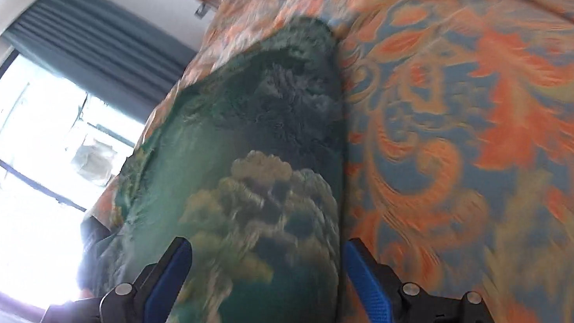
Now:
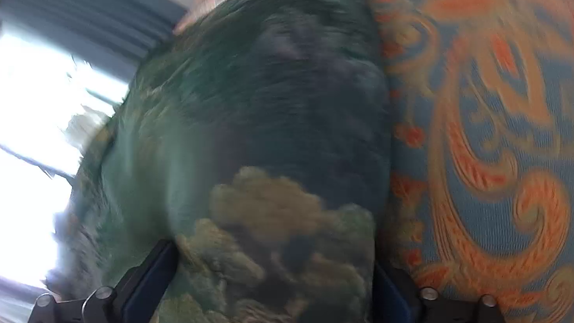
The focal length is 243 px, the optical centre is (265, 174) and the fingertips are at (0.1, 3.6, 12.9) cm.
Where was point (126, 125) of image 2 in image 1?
[170, 139]
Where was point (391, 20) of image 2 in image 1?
[351, 64]
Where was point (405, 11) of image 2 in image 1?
[360, 56]
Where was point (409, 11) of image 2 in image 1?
[362, 56]
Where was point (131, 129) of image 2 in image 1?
[174, 139]
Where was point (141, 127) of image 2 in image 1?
[183, 136]
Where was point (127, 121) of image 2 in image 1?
[171, 137]
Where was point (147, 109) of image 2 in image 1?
[187, 126]
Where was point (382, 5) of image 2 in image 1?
[346, 53]
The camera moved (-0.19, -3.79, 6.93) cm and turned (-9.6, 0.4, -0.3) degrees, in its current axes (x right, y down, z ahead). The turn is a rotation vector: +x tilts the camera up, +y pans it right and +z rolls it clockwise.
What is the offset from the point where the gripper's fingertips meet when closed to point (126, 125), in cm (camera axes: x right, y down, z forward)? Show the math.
Match in image 1: (170, 139)
Lens distortion: too large to triangulate
Estimated depth ~ 12.5 cm
Right of the camera ~ -8.2 cm
Down from the camera ~ -2.9 cm
Offset = (right, down, depth) - fingertips = (-8.2, -2.9, 12.5) - (0.1, 3.6, 12.9) = (-8.3, -6.5, -0.4) cm
Between the fingers? no
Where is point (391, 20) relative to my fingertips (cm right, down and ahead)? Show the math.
Match in image 1: (351, 64)
Lens distortion: too large to triangulate
Estimated depth ~ 12.4 cm
Right of the camera ~ 8.5 cm
Down from the camera ~ -10.4 cm
Offset = (right, down, depth) - fingertips = (8.5, -10.4, 12.4) - (0.1, 3.6, 12.9) = (8.4, -14.0, -0.5) cm
Between the fingers? no
